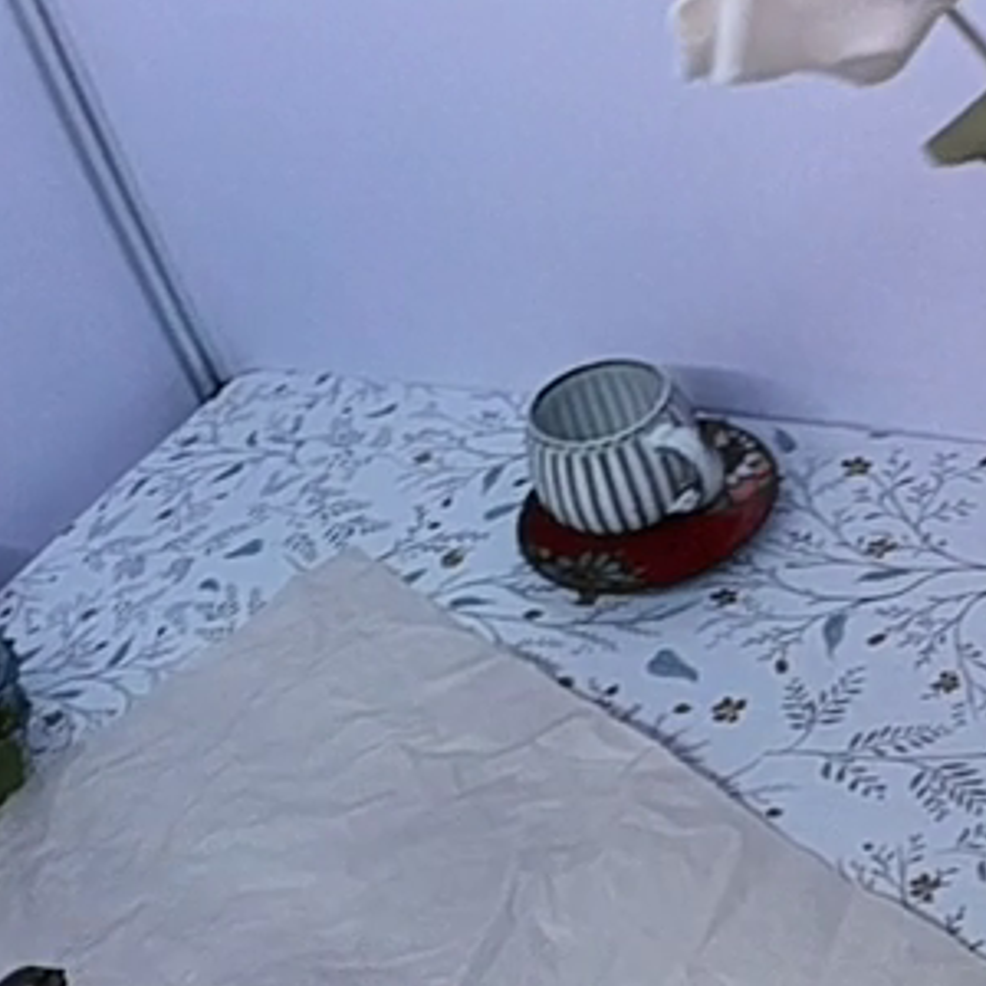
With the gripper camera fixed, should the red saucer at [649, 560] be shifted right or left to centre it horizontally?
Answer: Left.
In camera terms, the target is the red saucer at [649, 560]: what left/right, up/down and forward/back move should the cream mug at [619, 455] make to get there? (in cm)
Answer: Right by 1.8 centimetres, then down by 5.9 centimetres, then forward by 1.6 centimetres.
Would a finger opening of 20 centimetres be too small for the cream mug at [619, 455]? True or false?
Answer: False.
